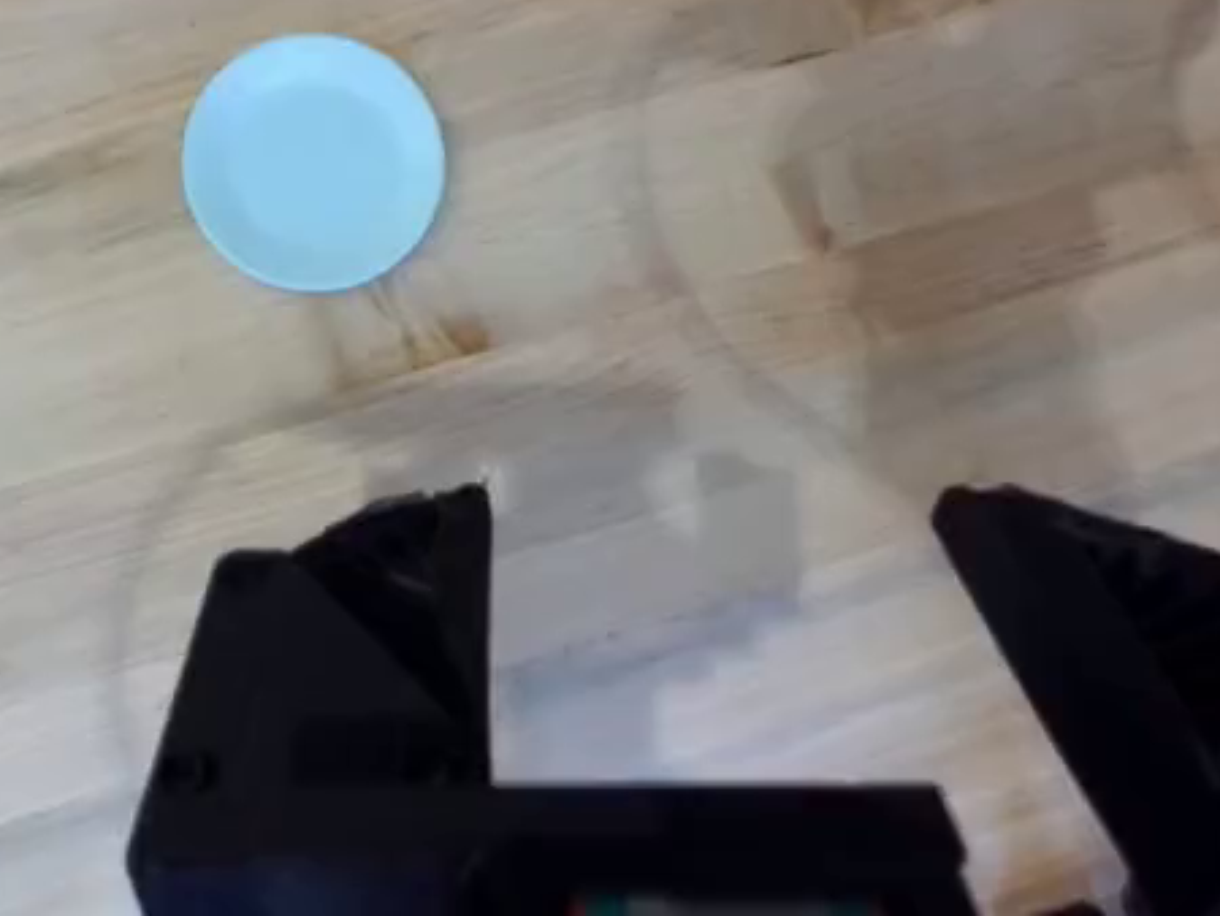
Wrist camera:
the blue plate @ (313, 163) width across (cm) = 11.6
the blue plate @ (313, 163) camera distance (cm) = 44.0
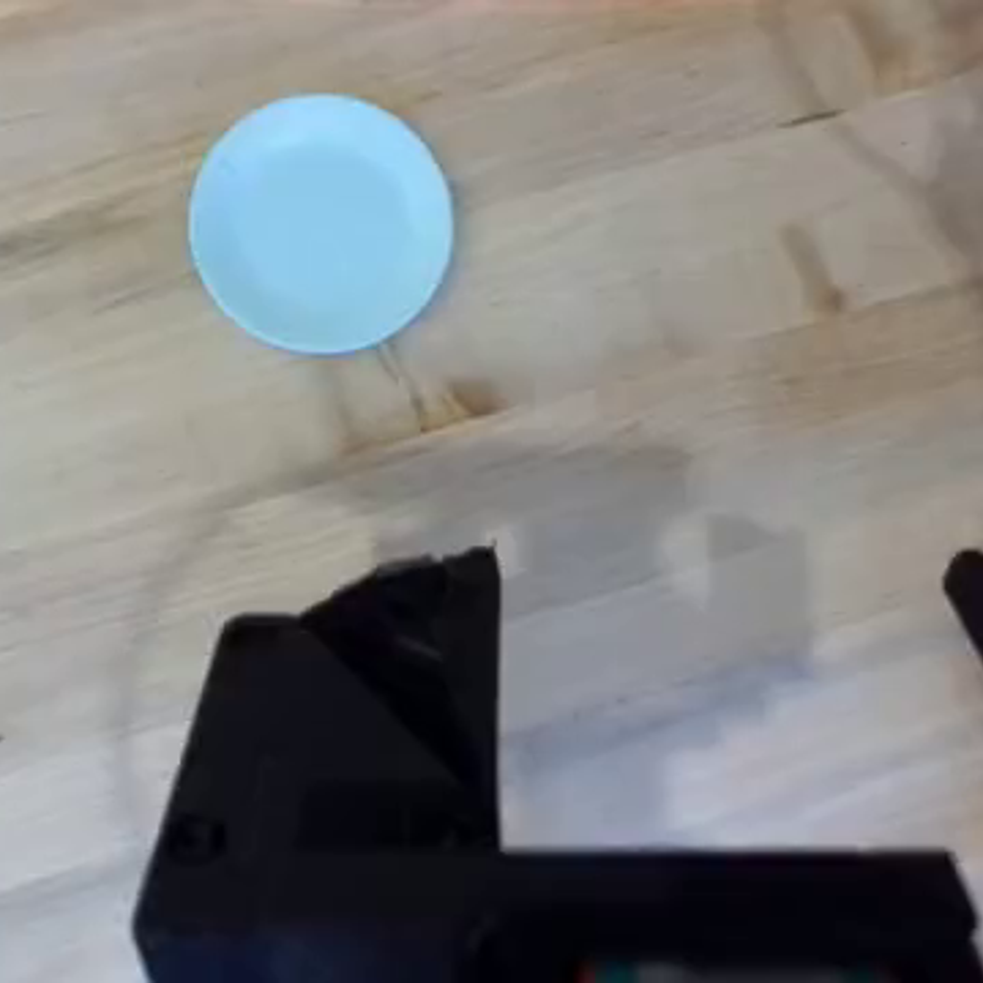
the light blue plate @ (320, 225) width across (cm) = 11.4
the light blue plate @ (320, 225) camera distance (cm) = 44.0
